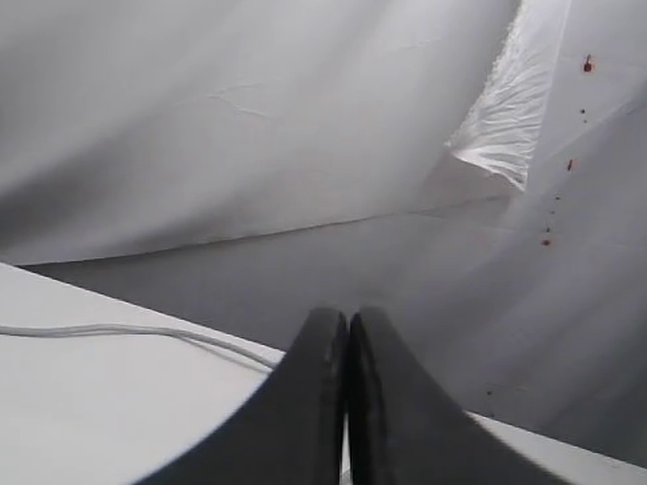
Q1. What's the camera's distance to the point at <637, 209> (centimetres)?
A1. Looks like 84.1 centimetres.

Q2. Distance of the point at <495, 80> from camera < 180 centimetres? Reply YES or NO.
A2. YES

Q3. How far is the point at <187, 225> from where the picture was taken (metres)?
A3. About 0.993 metres from the camera.

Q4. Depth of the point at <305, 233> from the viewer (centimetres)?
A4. The point at <305, 233> sits about 95.7 centimetres away.

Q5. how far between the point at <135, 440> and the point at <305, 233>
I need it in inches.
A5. 18.3 inches

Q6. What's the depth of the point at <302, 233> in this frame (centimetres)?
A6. Roughly 95.8 centimetres.

